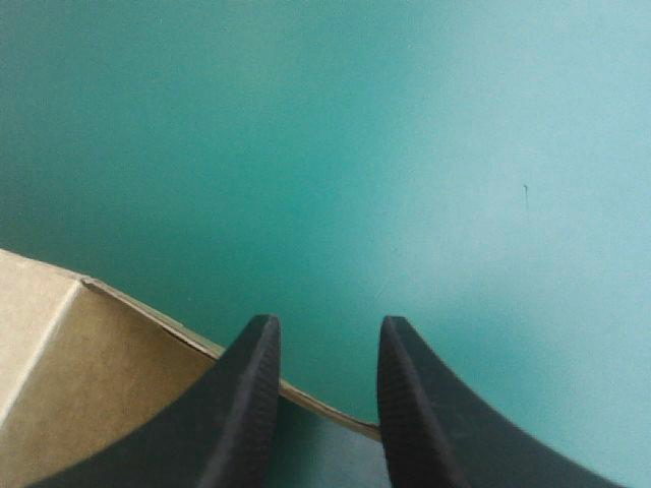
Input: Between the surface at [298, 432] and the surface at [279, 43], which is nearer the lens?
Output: surface at [298, 432]
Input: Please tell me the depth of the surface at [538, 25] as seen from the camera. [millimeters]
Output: 289
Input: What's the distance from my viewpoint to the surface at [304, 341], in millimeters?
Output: 304
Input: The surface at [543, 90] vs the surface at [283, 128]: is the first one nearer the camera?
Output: Yes.
